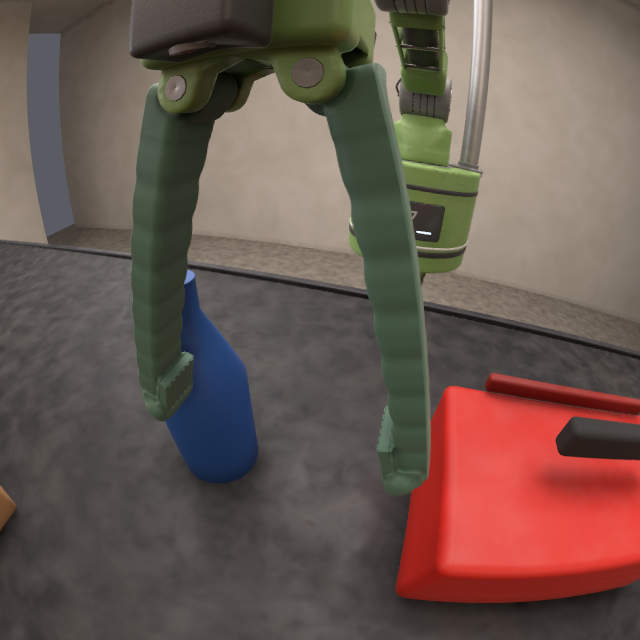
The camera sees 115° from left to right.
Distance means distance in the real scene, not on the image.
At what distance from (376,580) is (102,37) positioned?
202.31 inches

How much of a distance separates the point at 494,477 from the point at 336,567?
0.165 metres

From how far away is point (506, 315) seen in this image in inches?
89.79

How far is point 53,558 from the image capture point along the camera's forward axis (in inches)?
7.07

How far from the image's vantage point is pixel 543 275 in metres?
2.562

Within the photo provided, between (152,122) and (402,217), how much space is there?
9.4 centimetres

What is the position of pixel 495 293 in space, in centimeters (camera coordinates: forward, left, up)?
(259.1, -159.4, 24.1)

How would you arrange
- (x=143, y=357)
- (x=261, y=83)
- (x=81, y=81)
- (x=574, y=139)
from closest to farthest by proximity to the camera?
(x=143, y=357)
(x=574, y=139)
(x=261, y=83)
(x=81, y=81)

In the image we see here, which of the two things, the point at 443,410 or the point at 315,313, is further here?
the point at 315,313

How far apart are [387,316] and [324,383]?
1.134 feet

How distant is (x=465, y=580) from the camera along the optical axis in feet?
0.464

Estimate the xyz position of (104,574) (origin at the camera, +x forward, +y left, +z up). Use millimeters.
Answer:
(188, 209, -247)

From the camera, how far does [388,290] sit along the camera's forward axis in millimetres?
101

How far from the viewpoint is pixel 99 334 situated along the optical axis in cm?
49.6

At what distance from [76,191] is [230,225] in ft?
9.572

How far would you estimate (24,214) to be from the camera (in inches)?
90.87

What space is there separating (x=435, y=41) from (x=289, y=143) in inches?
101.20

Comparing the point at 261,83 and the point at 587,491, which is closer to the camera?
the point at 587,491

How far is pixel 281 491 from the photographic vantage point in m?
0.301

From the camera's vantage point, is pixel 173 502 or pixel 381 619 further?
pixel 173 502

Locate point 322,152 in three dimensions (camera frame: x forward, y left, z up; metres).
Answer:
(2.601, -0.023, 1.508)

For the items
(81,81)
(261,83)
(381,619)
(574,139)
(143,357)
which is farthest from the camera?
(81,81)

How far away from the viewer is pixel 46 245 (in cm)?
88.1
